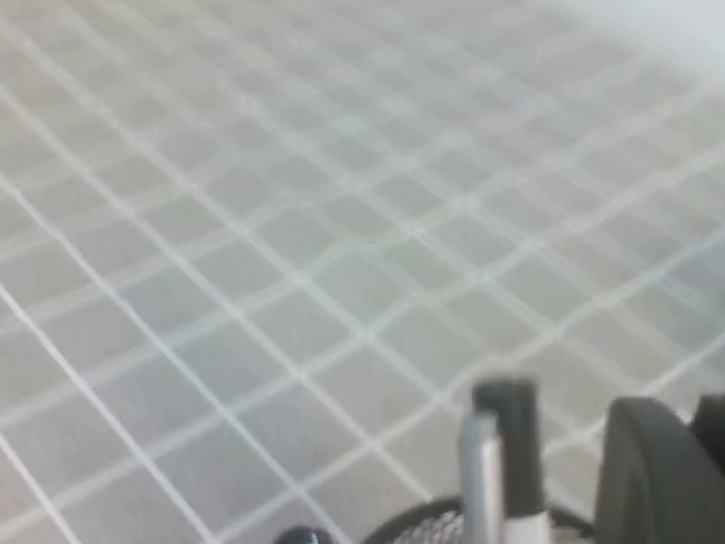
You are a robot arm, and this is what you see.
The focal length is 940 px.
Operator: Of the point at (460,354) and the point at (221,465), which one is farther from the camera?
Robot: point at (460,354)
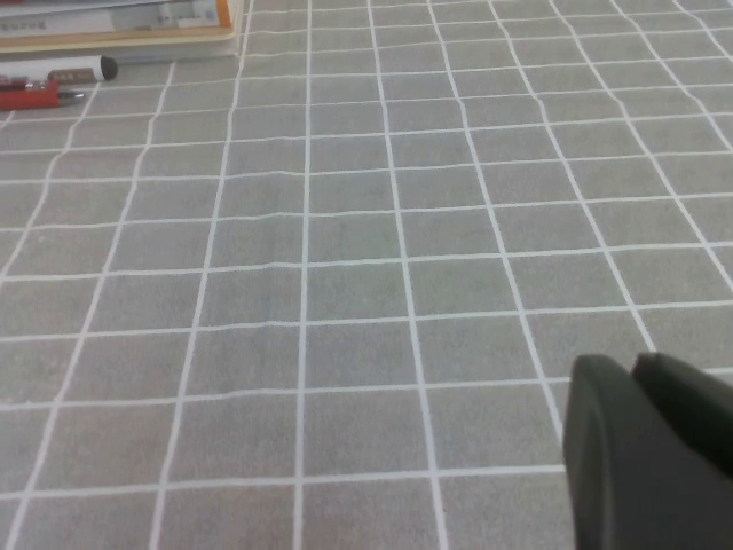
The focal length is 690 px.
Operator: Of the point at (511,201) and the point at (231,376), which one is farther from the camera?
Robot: point at (511,201)
